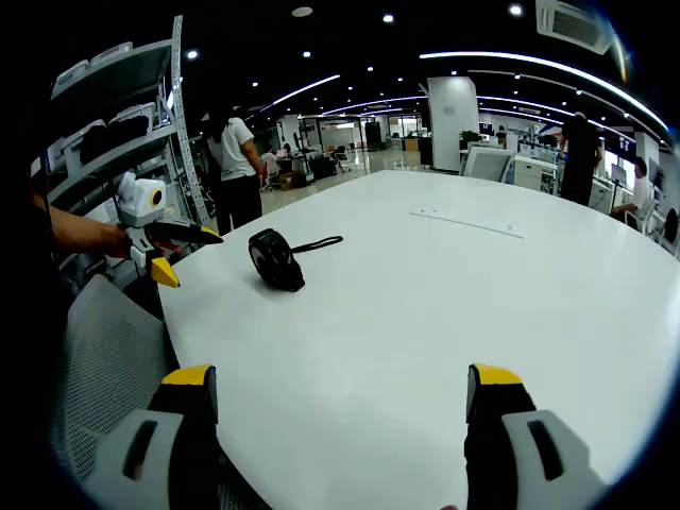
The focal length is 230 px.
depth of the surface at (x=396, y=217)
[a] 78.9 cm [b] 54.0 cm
b
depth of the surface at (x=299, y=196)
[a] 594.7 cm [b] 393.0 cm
b
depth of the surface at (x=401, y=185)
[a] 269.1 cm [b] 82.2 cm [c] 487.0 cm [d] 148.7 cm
b
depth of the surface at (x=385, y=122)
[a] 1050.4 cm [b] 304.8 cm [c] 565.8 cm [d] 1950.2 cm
c
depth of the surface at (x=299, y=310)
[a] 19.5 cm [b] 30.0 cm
b
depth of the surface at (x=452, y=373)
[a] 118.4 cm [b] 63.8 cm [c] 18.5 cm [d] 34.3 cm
c
